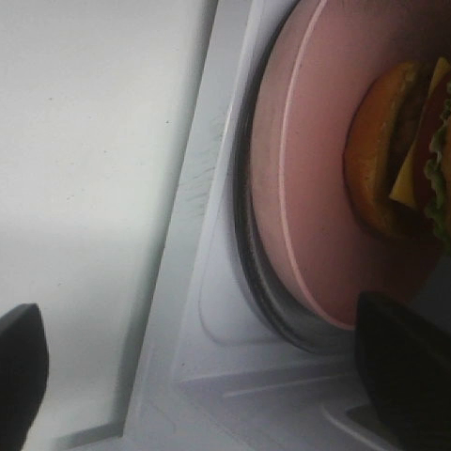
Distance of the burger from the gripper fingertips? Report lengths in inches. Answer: 6.6 inches from the fingertips.
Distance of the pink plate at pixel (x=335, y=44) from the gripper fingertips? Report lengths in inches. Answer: 7.5 inches from the fingertips.
